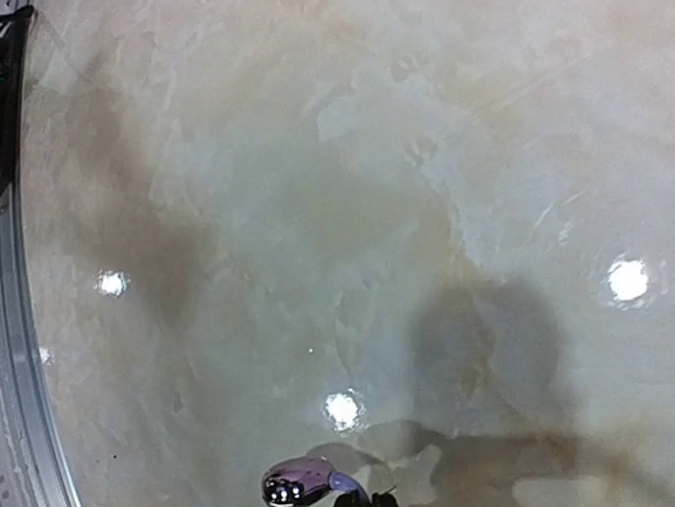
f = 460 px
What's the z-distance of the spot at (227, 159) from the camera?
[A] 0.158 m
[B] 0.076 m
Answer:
A
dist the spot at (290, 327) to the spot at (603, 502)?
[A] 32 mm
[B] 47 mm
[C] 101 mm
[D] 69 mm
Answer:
C
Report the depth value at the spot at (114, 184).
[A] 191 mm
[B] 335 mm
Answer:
A
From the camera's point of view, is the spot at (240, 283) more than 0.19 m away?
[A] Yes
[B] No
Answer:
B
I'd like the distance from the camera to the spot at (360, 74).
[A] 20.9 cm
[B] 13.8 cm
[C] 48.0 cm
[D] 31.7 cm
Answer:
B
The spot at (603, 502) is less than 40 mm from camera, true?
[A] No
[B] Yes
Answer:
A
